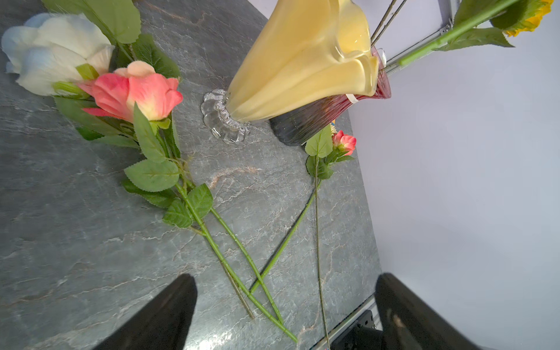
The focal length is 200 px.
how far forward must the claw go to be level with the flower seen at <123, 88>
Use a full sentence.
The approach depth from the fingertips to the flower seen at <123, 88> is about 0.136 m.

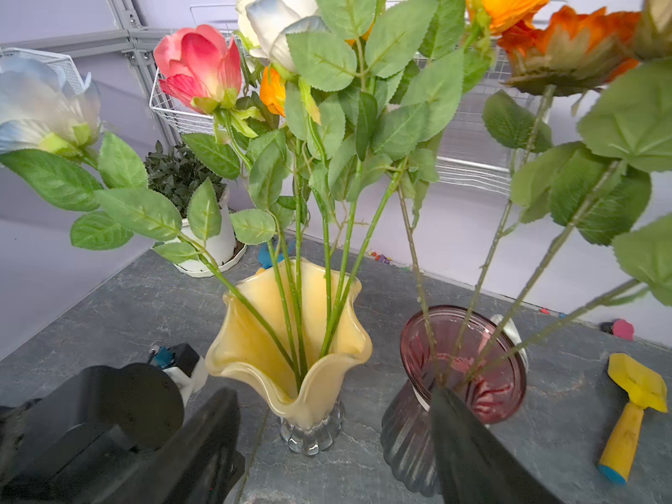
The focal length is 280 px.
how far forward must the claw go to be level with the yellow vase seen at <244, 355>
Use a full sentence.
The approach depth from the fingertips to the yellow vase seen at <244, 355> is about 0.116 m.

